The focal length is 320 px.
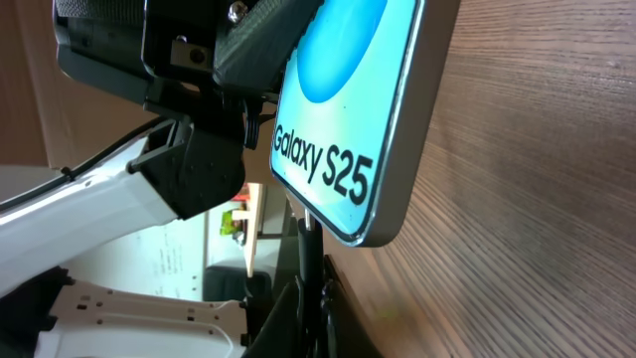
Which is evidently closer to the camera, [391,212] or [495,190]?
[391,212]

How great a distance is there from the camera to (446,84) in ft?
0.980

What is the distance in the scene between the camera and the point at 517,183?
22.5 centimetres

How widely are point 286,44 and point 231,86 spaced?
0.033 m

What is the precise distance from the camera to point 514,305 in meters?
0.222

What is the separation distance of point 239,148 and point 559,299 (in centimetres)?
22.2

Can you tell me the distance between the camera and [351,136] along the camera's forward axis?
0.207ft

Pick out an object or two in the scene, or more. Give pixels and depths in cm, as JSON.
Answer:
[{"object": "phone", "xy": [342, 118], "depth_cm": 6.8}]

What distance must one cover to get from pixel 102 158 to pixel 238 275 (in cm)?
247.4

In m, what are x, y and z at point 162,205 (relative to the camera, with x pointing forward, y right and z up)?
(0.232, -0.110, -0.020)

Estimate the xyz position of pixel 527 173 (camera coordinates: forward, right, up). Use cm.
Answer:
(21.8, 14.5, 0.3)

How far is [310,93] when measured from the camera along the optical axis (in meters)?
0.086

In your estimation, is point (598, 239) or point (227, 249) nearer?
point (598, 239)

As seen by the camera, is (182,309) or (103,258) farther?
(103,258)

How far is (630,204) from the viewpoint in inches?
6.43

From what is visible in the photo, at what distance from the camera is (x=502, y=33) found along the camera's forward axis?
0.792 ft

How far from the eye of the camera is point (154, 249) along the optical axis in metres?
2.351

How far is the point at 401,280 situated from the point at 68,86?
2.810 ft
